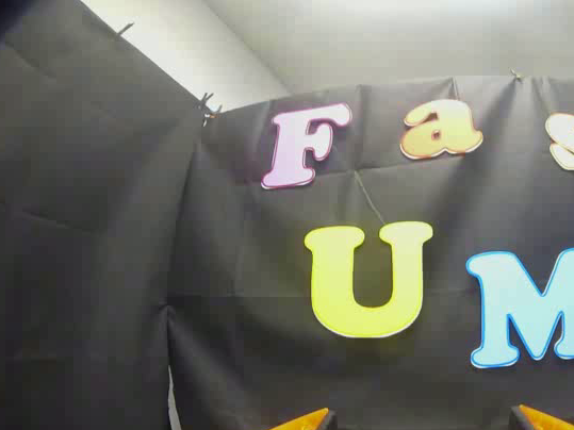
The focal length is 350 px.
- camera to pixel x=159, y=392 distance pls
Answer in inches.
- The camera is 34.7 in from pixel x=159, y=392.
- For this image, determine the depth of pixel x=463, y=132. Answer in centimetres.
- Its depth is about 89.9 cm.
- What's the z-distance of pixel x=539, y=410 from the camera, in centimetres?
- 49.6 cm.
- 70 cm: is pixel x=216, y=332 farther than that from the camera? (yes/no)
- yes
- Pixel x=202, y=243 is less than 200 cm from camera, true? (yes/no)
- yes
